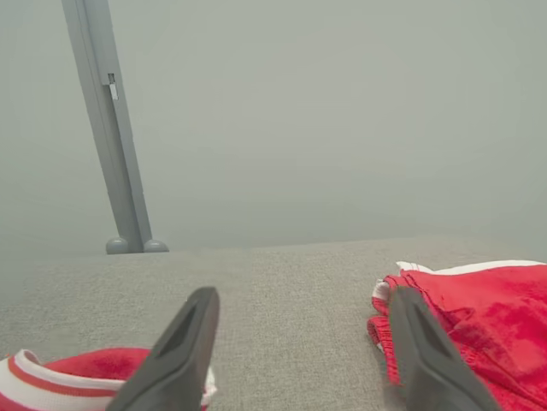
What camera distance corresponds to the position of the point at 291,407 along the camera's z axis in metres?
0.228

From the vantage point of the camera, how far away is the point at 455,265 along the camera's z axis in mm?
394

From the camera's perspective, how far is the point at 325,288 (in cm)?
35.1

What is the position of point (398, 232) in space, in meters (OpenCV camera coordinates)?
(0.222, 0.048, 0.741)

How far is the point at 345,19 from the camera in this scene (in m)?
0.615

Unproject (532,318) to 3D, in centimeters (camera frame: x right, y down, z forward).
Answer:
(16.6, 7.1, 25.4)

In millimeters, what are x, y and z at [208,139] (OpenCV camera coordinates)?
(-99, -99, 673)

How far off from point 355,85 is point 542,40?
0.929 ft

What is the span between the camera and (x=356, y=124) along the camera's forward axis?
26.32 inches

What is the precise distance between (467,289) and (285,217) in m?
0.460

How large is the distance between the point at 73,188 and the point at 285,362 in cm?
57.4

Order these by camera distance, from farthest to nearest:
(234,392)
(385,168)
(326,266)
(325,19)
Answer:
1. (385,168)
2. (325,19)
3. (326,266)
4. (234,392)

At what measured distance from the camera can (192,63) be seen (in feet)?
2.074

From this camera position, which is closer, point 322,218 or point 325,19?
point 325,19

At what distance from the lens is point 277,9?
608 millimetres

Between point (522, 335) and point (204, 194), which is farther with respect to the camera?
point (204, 194)

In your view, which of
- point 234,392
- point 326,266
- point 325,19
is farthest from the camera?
point 325,19

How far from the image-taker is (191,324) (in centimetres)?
8.9

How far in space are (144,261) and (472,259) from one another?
12.71 inches

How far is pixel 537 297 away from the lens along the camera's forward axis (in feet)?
0.913

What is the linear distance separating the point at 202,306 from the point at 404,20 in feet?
2.051

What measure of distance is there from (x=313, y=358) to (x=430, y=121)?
514 millimetres

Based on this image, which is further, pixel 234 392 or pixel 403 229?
pixel 403 229
